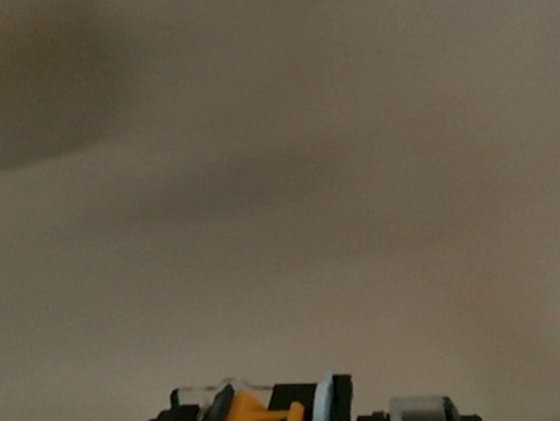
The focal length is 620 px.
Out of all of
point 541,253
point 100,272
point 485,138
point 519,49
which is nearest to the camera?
point 519,49

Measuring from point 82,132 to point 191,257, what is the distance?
0.126 m

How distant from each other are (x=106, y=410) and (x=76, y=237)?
19.7 cm

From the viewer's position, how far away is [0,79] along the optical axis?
45.2 centimetres

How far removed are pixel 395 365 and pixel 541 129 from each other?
0.245m

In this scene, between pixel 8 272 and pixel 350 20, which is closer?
pixel 350 20

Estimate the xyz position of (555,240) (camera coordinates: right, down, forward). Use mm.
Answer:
(213, 23, 459)

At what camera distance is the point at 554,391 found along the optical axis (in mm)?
537

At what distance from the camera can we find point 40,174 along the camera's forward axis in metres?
0.487

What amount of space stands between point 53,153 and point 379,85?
243 millimetres

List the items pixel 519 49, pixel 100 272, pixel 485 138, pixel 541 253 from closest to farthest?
pixel 519 49, pixel 485 138, pixel 541 253, pixel 100 272

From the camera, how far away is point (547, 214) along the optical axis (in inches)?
17.69

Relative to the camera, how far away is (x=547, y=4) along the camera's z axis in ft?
1.233

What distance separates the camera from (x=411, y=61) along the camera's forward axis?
40.6 centimetres

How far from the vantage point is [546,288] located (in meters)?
0.483

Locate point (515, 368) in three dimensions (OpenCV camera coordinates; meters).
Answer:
(0.209, 0.140, 0.529)

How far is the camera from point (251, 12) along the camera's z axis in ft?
1.329

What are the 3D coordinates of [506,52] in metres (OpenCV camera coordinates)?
(0.149, -0.104, 0.394)

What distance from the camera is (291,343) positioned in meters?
0.542

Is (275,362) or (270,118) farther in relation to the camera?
(275,362)

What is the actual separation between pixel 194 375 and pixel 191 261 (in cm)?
12.7

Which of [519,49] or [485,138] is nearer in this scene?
[519,49]

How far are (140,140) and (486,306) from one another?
0.991 feet
